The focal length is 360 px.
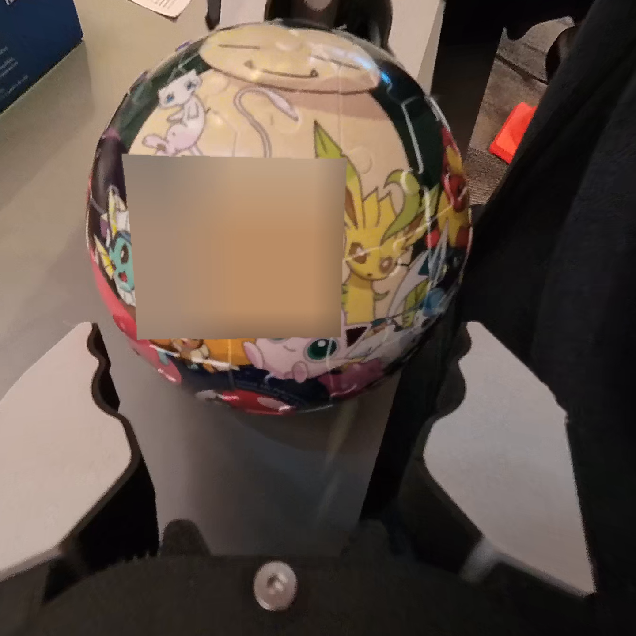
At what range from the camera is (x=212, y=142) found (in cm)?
7.5

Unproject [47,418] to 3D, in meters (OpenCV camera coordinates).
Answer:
(-0.061, 0.023, 0.072)

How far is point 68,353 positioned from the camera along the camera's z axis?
9.2cm

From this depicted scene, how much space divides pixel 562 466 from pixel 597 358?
3.80 inches

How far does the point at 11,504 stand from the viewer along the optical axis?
0.055 metres

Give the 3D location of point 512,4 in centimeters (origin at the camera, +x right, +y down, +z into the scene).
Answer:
(13.0, -21.3, 27.8)

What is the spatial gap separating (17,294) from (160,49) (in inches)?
7.82

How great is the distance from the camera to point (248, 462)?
168 millimetres

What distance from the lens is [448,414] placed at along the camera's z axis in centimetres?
8.4

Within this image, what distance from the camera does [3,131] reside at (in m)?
0.195

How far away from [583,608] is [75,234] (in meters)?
0.234

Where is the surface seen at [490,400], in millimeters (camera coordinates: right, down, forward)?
(40, 20, 89)

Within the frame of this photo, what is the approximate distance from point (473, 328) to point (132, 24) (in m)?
0.308

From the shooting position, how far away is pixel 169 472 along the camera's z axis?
0.156 metres

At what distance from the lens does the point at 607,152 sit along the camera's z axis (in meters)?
0.163

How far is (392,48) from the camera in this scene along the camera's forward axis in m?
0.150
